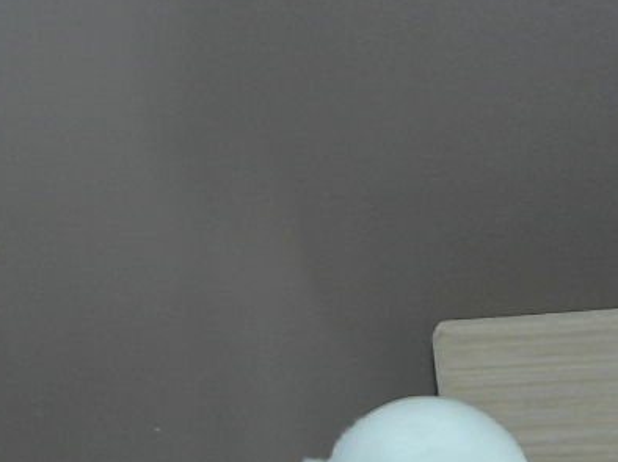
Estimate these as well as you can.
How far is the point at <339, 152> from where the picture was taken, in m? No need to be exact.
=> Looks like 0.28 m.
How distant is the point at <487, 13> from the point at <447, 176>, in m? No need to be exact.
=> Roughly 0.06 m.
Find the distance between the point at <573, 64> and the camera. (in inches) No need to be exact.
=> 10 in from the camera.
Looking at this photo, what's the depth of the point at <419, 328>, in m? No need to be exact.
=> The point at <419, 328> sits about 0.28 m away.
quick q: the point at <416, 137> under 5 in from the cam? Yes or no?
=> no
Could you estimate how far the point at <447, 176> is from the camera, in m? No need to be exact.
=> Depth: 0.27 m.
